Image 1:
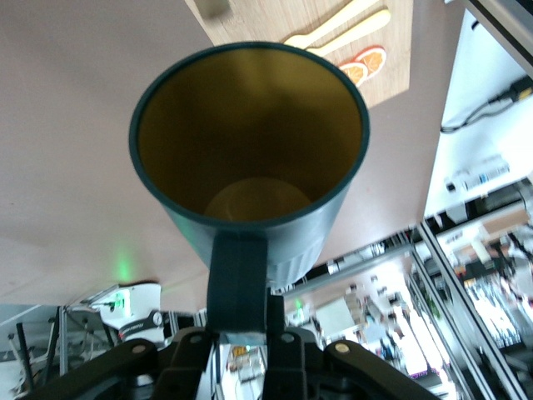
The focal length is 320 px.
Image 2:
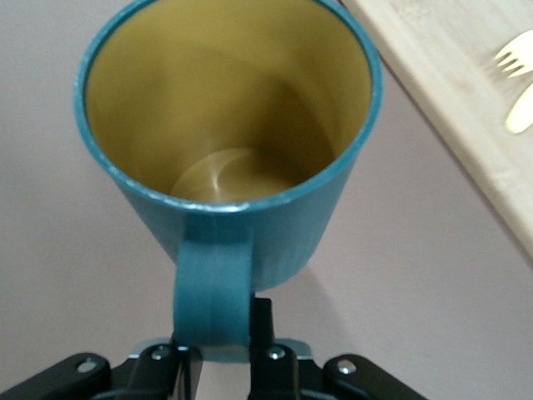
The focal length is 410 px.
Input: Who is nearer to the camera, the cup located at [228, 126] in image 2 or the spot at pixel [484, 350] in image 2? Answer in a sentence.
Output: Looking at the cup located at [228, 126] in image 2 and the spot at pixel [484, 350] in image 2, what sits nearer the lens is the cup located at [228, 126] in image 2.
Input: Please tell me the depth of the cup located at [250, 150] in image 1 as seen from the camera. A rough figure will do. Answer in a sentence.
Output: By my estimate, the cup located at [250, 150] in image 1 is 175 mm from the camera.
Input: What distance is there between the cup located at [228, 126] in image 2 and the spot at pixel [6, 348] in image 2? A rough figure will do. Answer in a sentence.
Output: The Euclidean distance from the cup located at [228, 126] in image 2 to the spot at pixel [6, 348] in image 2 measures 187 mm.
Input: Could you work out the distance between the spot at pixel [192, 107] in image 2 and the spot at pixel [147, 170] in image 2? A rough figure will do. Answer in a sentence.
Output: The distance of the spot at pixel [192, 107] in image 2 from the spot at pixel [147, 170] in image 2 is about 30 mm.
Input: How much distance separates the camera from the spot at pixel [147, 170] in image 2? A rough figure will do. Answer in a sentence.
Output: The spot at pixel [147, 170] in image 2 appears at a camera distance of 154 mm.
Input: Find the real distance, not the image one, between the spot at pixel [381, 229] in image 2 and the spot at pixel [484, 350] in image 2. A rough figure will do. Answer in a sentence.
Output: The straight-line distance between the spot at pixel [381, 229] in image 2 and the spot at pixel [484, 350] in image 2 is 92 mm.
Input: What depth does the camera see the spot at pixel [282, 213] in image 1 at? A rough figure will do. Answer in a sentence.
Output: Along the camera's viewing axis, the spot at pixel [282, 213] in image 1 is 188 mm out.
